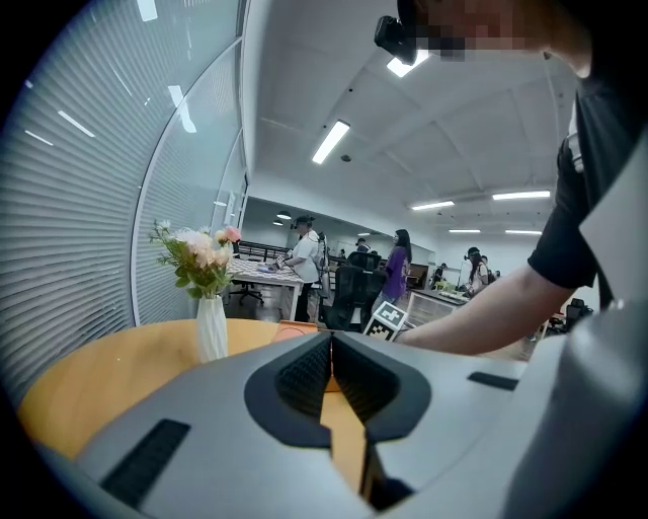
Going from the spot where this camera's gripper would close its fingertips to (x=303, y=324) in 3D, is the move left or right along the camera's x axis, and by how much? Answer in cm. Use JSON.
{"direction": "left", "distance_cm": 9.1}

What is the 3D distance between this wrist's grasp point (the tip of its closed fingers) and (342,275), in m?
1.204

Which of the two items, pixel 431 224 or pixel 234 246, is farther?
pixel 431 224

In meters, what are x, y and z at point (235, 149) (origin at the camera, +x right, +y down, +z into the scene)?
(-1.084, -1.317, 1.451)

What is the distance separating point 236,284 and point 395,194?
546.0 cm

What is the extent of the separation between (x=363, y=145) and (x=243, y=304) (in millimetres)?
4143

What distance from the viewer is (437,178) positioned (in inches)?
132.52

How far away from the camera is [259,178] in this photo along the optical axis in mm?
3369

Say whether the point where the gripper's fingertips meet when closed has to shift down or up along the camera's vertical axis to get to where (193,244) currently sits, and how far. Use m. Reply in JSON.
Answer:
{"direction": "up", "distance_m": 0.080}

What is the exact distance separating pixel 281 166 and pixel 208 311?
418.8 cm

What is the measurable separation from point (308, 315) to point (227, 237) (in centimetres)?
204.0

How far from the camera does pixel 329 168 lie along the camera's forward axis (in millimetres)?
3952

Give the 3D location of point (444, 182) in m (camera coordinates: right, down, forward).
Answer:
(3.366, -2.144, 3.407)

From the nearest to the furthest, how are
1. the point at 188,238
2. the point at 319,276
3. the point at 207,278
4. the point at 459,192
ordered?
the point at 188,238, the point at 207,278, the point at 319,276, the point at 459,192

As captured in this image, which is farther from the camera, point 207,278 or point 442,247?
point 442,247

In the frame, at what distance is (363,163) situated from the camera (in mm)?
3681

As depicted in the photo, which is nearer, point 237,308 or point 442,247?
point 237,308

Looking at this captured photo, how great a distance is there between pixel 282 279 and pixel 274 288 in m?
2.226

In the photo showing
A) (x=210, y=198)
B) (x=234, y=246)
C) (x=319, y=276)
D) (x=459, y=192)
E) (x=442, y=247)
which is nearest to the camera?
(x=210, y=198)

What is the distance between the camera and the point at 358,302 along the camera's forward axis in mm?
1401

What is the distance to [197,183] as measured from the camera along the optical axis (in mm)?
870

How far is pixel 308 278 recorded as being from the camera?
1.976 meters

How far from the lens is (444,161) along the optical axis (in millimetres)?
2678

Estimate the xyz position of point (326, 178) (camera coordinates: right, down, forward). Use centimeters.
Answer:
(2.7, -225.1, 401.2)

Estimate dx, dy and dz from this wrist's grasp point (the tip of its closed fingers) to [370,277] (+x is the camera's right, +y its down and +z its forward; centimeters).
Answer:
(38.9, 11.1, 121.9)

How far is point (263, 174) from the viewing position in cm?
339.0

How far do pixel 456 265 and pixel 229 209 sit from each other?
736.7 cm
